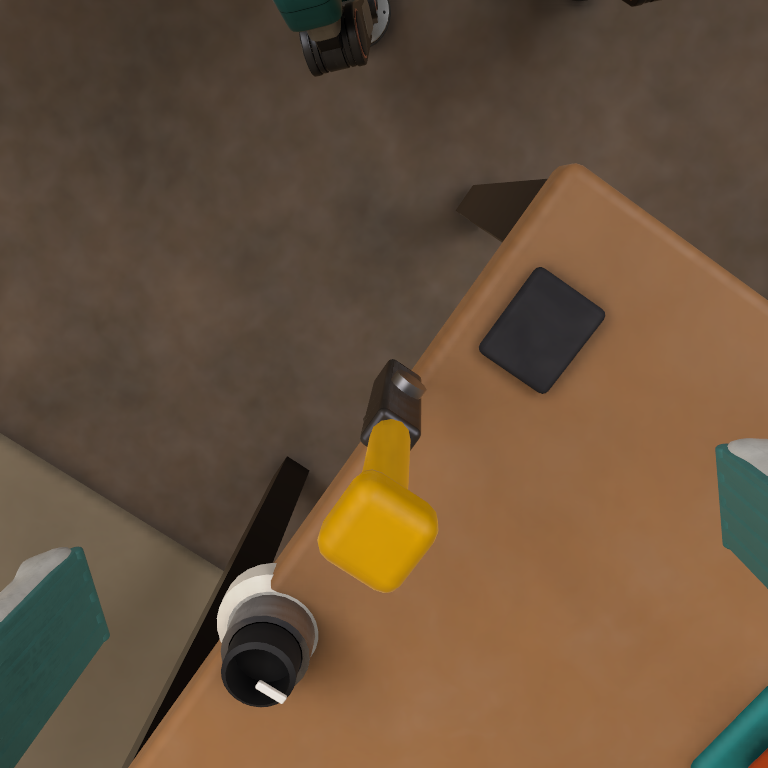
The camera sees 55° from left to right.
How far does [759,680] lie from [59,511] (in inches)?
41.80

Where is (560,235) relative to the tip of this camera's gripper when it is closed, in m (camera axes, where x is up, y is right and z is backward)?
(0.113, 0.087, -0.206)

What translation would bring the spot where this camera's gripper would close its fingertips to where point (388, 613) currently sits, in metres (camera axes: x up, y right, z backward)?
(-0.100, 0.000, -0.267)

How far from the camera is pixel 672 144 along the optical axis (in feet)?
3.575

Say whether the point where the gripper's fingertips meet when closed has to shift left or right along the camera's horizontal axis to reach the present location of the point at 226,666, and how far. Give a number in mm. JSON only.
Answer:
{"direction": "left", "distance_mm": 90}

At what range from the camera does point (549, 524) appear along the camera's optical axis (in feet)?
1.364

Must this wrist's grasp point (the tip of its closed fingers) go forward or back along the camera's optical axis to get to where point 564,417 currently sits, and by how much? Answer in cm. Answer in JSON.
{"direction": "forward", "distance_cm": 23.1}

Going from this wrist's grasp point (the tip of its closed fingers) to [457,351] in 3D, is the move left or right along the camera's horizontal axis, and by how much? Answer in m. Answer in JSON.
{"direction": "right", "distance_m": 0.036}

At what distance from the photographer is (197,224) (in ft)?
3.793

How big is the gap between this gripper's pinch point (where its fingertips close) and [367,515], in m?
0.030

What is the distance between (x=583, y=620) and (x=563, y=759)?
3.89 inches

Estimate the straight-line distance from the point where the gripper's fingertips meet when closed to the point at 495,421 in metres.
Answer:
0.241

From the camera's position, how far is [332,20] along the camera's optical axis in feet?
2.430

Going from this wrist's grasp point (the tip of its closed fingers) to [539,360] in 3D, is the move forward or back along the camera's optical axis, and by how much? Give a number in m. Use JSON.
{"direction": "forward", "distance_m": 0.216}

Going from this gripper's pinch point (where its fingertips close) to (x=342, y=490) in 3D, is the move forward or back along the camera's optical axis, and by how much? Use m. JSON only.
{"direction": "forward", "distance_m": 0.250}

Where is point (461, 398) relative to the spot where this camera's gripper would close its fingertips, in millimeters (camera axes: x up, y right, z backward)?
(29, 39, -231)

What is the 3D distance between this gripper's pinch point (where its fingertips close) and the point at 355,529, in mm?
33

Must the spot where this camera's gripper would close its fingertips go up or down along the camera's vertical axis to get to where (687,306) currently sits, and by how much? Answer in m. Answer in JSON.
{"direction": "up", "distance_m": 0.077}

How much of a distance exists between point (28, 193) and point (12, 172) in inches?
1.52

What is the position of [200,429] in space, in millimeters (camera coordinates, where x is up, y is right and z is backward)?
(-78, -313, -1245)
